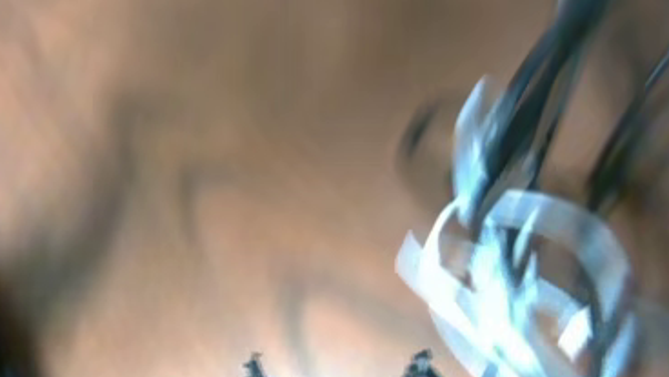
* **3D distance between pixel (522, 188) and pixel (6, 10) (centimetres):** 48
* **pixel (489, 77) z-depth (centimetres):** 34
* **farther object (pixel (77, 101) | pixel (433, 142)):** pixel (77, 101)
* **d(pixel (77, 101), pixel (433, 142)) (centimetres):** 28
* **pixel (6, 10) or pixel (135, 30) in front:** pixel (135, 30)
